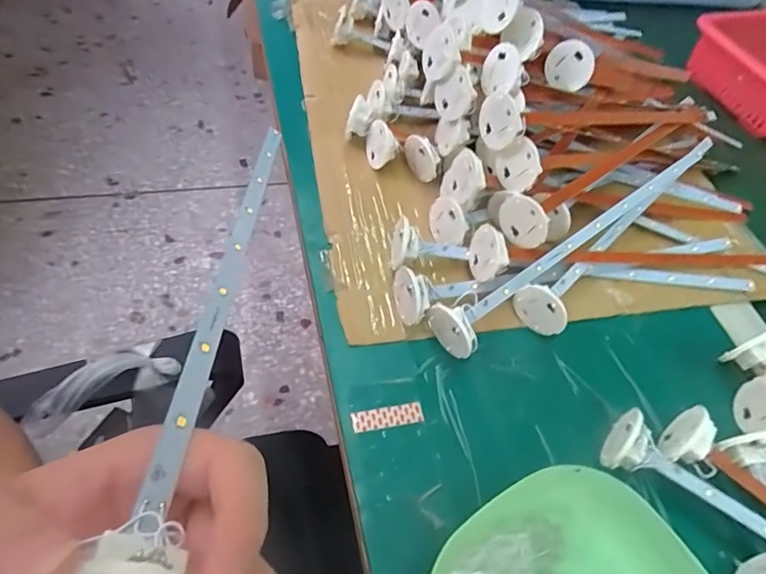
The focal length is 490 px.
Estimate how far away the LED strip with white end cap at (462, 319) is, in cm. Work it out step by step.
Edge pixels: (450, 354), (705, 138)
True span ≈ 25.4 cm
Span in pixels = √((705 - 450)² + (354 - 138)²) = 334 px
Distance from the camera = focal length × true span / span in pixels = 490 × 25.4 / 334 = 37.3 cm
